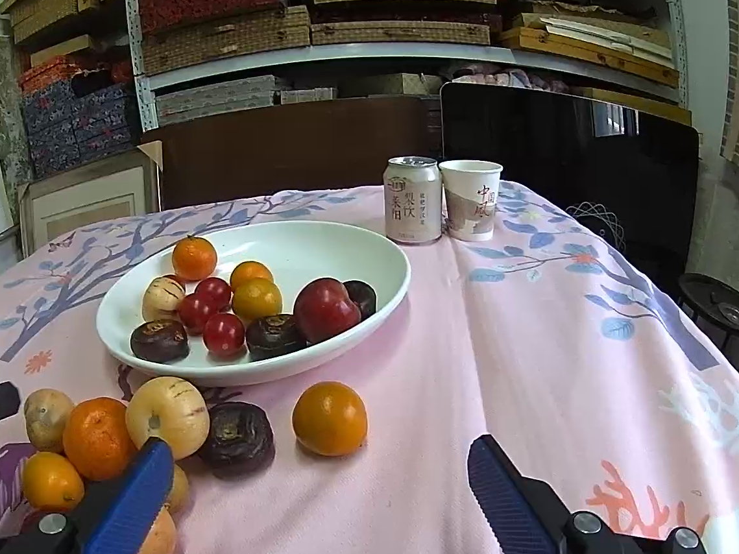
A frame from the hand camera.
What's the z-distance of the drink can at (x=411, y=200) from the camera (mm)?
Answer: Depth: 399 mm.
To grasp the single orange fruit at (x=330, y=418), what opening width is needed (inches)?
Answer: Something like 1.5 in.
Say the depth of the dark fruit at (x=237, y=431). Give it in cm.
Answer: 19.6 cm from the camera.
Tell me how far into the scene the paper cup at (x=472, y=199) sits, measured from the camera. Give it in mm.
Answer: The paper cup at (x=472, y=199) sits about 394 mm away.
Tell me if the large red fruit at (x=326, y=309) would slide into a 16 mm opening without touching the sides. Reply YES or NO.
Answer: NO.
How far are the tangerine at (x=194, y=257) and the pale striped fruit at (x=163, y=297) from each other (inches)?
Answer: 3.4 in or so.
